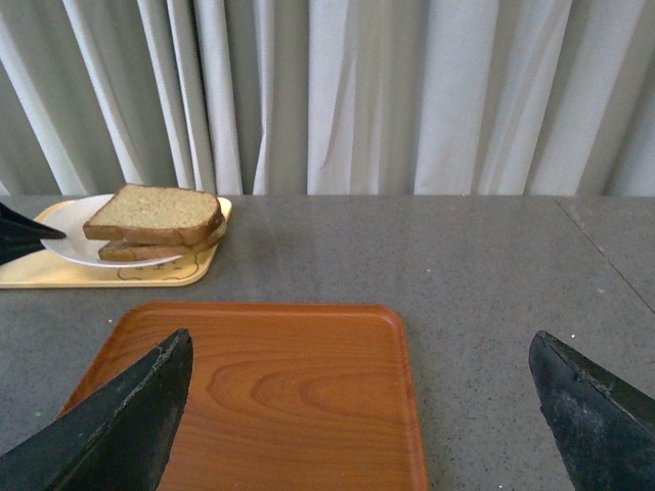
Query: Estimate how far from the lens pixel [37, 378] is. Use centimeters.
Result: around 39.3cm
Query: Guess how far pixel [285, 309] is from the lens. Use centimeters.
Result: around 46.1cm
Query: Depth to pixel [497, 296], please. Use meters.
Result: around 0.484m
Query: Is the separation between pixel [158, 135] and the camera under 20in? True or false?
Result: false
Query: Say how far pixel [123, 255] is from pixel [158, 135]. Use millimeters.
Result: around 280mm
